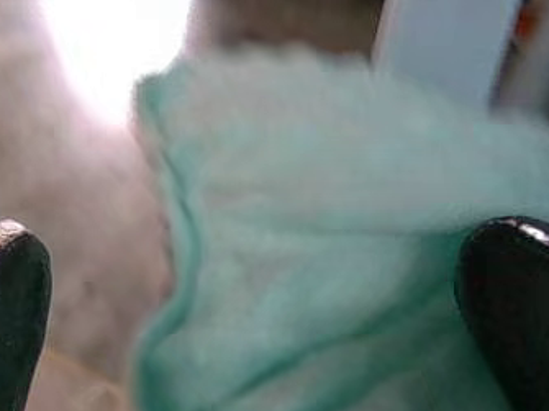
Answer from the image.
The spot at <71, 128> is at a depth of 92.2 centimetres.
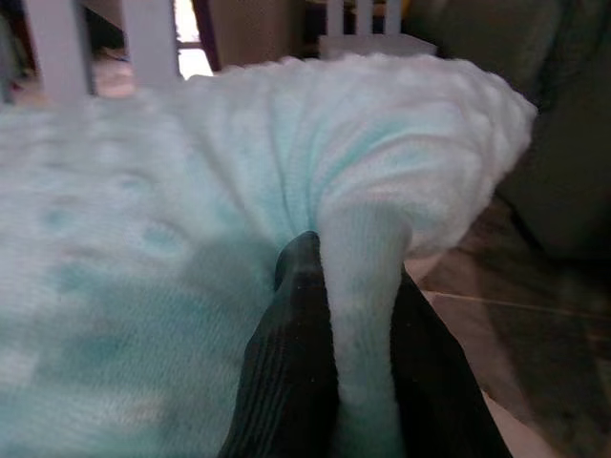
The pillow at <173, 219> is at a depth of 9.9 centimetres.
